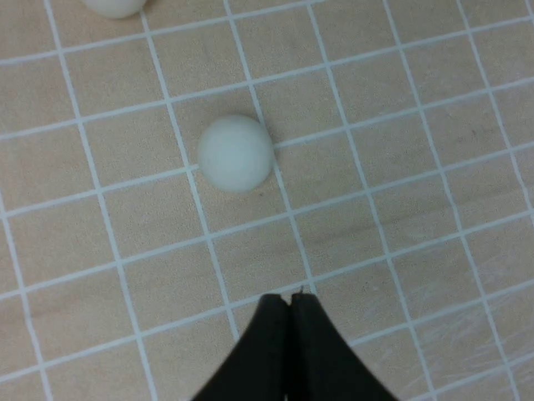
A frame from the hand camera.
I want to know how far the white ball at (234, 151) is from the camera. Report lengths in cm. Digits only.

25

Does the white ball at (234, 151) stretch wider than 6 cm? (yes/no)

no

